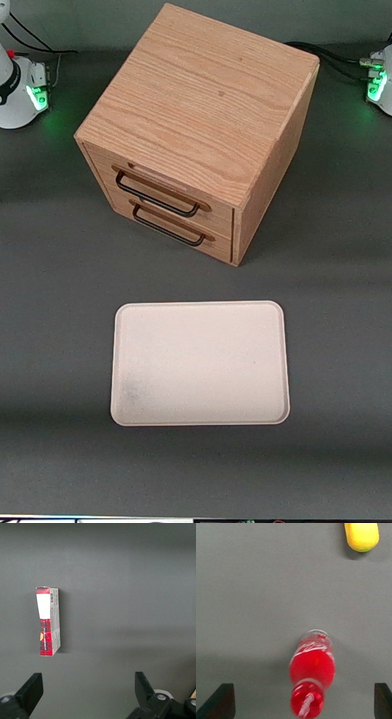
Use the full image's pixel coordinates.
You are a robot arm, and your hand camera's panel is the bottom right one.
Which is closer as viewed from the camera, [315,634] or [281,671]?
[315,634]

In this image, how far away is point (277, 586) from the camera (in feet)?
1.208

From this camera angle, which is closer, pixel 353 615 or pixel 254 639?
pixel 353 615

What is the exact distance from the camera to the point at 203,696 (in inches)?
16.19

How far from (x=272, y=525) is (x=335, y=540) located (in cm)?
9.7

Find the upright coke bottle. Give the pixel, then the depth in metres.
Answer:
(310, 673), 0.231 metres

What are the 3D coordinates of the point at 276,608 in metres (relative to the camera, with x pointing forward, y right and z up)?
(0.374, -0.027, 0.019)

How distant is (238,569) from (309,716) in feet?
0.836

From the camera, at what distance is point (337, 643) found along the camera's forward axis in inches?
14.64

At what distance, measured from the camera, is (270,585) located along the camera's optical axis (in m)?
0.369

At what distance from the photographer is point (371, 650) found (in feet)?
1.207

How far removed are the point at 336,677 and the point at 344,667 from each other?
2.0 cm

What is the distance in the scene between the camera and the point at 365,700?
382 mm

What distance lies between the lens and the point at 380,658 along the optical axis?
36.8cm

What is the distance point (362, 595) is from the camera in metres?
0.356

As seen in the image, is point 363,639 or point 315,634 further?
point 363,639

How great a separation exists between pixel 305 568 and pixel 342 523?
3.43 inches

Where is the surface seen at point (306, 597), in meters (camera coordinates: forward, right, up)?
(0.366, 0.019, 0.037)
